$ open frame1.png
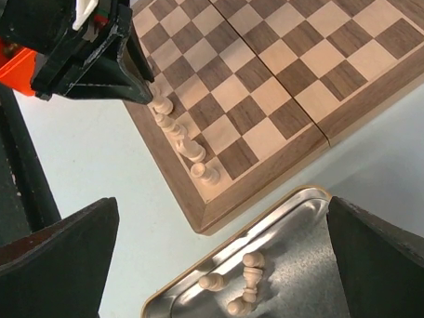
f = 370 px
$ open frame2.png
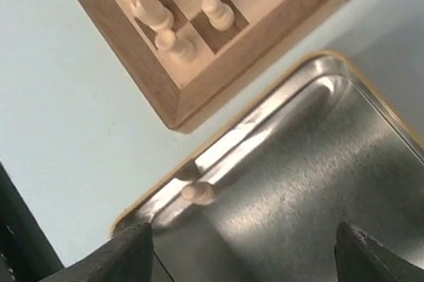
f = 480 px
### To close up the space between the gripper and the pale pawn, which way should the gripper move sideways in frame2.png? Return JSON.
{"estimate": "left"}

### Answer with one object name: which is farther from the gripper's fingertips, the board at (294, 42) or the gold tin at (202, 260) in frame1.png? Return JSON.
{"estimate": "board"}

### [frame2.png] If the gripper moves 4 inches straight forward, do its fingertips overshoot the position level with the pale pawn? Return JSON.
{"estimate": false}

